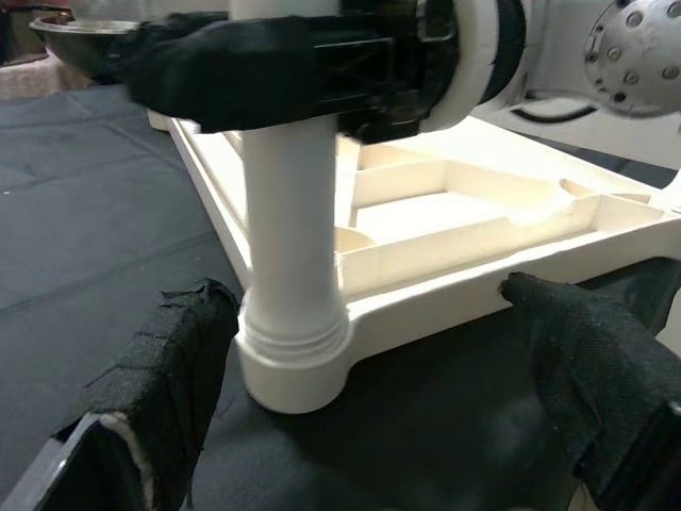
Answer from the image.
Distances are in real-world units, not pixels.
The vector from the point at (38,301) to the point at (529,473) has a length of 28.9 centimetres.
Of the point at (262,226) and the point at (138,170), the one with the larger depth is the point at (138,170).
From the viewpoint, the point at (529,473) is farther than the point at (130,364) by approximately 12.2 centimetres.
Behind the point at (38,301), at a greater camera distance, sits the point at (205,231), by 7.8 centimetres.
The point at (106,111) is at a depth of 61.7 centimetres.
